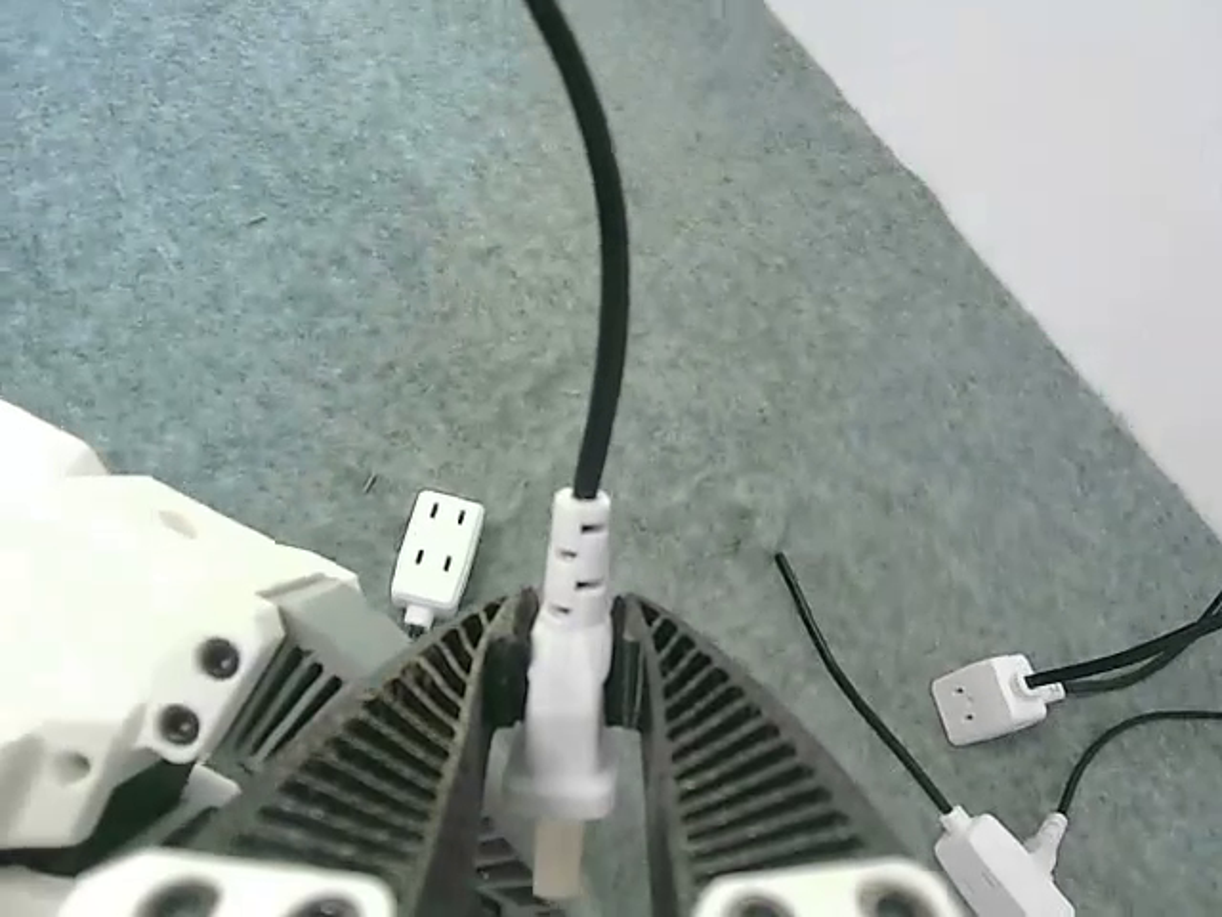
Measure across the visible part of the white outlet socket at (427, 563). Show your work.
Physical size ~ 3.0 cm
Opposite edges: (398, 555), (468, 575)
Size in pixels = sqrt((468 - 398)**2 + (575 - 555)**2) = 73 px
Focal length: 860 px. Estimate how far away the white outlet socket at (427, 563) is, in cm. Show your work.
Distance = focal length * physical size / size in pixels = 860 * 3.0 / 73 = 35.3 cm
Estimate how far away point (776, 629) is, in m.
0.402
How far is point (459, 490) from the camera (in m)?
0.399
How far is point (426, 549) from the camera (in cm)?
36.3
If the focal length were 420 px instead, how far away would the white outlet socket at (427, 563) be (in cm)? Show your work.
Distance = focal length * physical size / size in pixels = 420 * 3.0 / 73 = 17.3 cm
